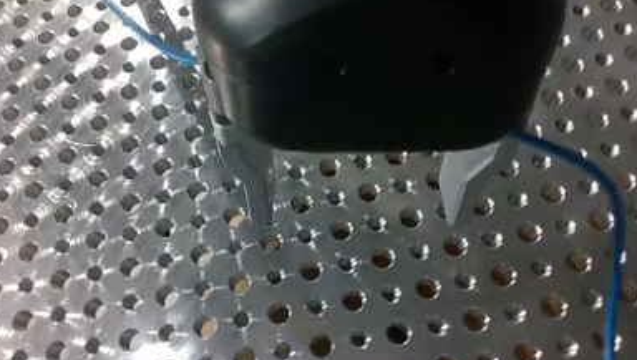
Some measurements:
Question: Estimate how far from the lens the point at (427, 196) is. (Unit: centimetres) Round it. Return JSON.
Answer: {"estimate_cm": 20}

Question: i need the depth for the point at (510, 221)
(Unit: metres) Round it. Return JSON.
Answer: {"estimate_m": 0.20}

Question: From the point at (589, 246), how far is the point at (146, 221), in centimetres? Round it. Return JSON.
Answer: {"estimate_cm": 17}

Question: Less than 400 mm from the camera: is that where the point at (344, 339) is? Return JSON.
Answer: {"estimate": true}

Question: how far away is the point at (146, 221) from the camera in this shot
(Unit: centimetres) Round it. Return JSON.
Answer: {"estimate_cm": 21}

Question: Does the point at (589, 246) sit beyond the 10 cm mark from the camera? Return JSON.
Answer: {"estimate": true}

